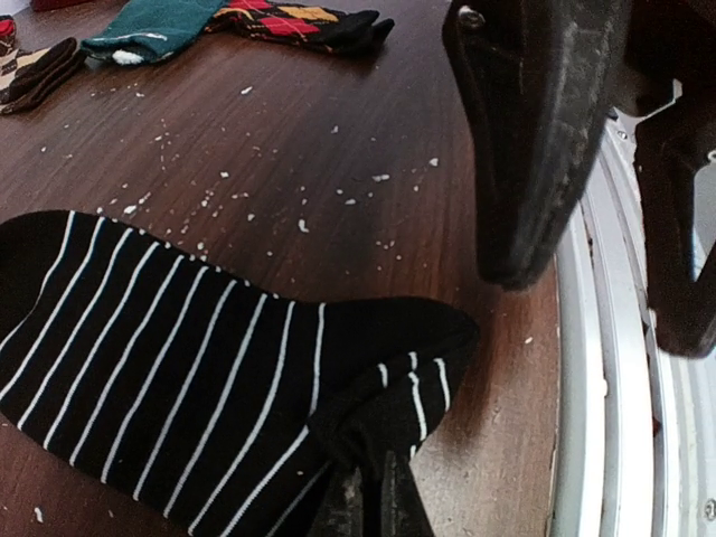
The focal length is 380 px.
Q: If a tool sweeps the argyle sock at (314, 28) leftward in the camera image, does the argyle sock at (314, 28) get closer to the teal sock at (150, 30)?
A: yes
Q: From the camera's view, would pushing the teal sock at (150, 30) on its right side make it slide toward the argyle sock at (314, 28)?
A: no
